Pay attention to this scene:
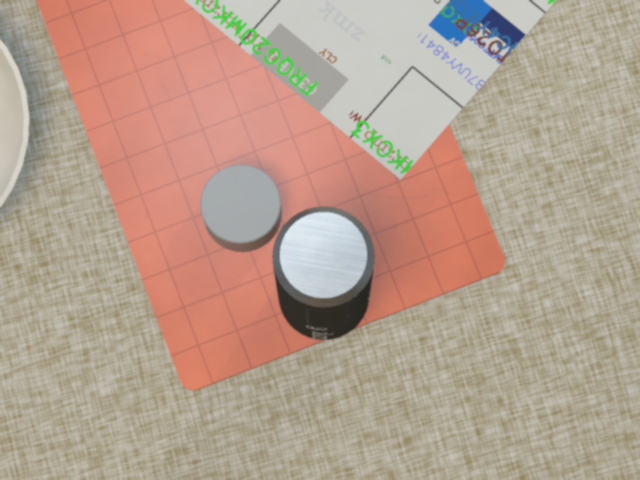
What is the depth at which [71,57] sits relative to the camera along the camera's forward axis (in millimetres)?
1139

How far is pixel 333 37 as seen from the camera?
3.743 feet

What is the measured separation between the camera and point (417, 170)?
3.693 ft

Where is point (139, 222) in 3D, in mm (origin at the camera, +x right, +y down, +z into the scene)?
(-106, -10, 1120)

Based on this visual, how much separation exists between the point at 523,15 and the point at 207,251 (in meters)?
0.237

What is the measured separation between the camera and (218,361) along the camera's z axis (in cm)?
110.5

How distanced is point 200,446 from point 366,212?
168 millimetres

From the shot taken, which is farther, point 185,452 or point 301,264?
point 185,452

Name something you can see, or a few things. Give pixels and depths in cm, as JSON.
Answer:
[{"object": "can", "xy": [323, 272], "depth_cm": 97.8}]

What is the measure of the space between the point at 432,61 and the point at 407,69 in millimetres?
16

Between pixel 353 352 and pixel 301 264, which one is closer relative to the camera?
pixel 301 264

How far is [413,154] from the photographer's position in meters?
1.127

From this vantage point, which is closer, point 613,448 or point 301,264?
point 301,264

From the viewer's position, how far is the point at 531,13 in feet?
3.751

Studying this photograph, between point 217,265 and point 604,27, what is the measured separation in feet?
0.897

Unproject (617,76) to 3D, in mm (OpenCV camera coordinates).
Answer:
(178, -98, 1139)

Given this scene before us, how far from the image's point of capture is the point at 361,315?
3.545 ft

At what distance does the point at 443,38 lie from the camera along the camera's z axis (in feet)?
3.742
